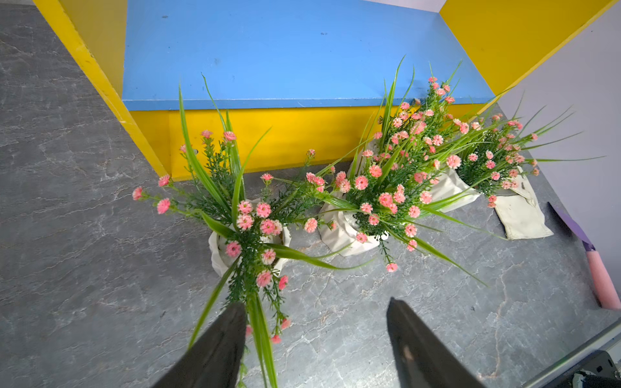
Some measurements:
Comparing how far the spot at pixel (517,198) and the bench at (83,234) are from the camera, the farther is the spot at pixel (517,198).
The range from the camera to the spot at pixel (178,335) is 24.6 cm.
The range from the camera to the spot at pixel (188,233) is 28.9 cm.
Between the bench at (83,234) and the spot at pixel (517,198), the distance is 75.5 cm.
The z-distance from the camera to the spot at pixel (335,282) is 31.3 cm.
